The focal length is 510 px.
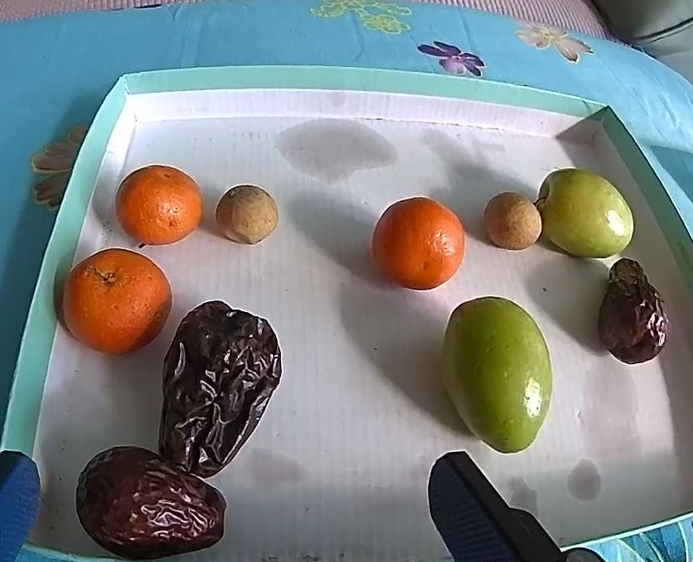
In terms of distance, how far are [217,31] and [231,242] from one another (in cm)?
20.6

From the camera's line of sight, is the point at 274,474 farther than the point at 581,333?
No

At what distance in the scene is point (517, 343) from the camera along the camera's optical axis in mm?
159

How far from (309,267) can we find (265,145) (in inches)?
3.14

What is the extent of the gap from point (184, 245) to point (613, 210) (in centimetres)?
19.2

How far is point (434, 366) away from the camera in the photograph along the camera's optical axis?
0.189m

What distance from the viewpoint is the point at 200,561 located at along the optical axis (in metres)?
0.137

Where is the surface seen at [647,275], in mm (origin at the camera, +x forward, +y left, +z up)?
(236, -162, 6)

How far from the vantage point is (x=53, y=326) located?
0.521 feet

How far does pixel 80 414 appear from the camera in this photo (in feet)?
0.517

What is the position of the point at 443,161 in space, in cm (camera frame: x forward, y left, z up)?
(26.0, -5.2, 6.2)

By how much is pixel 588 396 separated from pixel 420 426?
0.252ft

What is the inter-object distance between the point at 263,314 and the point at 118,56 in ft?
0.768

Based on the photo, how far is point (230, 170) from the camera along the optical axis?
0.773 ft

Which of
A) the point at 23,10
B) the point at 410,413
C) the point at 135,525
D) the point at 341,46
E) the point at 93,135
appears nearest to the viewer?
the point at 135,525

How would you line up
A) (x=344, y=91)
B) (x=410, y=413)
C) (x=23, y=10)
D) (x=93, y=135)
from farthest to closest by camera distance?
(x=23, y=10) → (x=344, y=91) → (x=93, y=135) → (x=410, y=413)

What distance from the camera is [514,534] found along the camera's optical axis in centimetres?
7.8

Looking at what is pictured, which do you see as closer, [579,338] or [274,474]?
[274,474]

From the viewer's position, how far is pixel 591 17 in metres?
0.488

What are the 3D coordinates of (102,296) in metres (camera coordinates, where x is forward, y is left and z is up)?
(0.154, 0.080, -0.005)

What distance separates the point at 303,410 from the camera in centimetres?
17.2

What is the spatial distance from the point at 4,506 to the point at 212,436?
7.5 centimetres

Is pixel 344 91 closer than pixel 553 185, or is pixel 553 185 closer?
pixel 553 185
